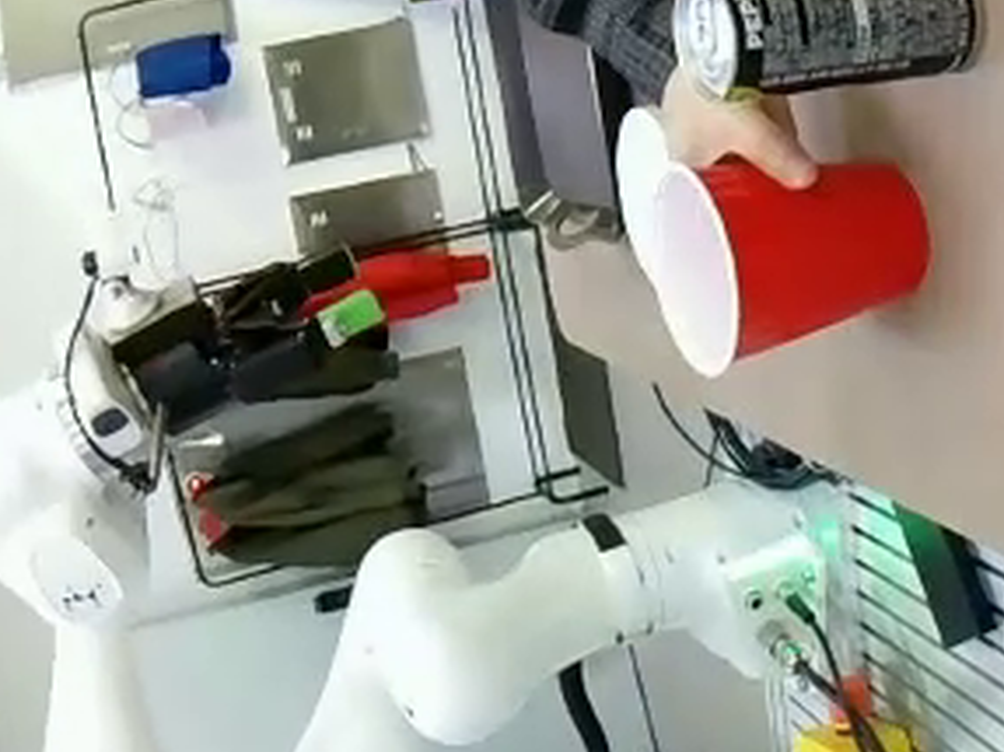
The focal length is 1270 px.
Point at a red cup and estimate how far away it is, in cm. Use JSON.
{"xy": [757, 267], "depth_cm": 52.5}
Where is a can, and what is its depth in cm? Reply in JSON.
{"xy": [890, 15], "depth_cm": 45.9}
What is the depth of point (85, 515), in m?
0.772
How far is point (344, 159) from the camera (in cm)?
414.3
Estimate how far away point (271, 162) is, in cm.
407.7
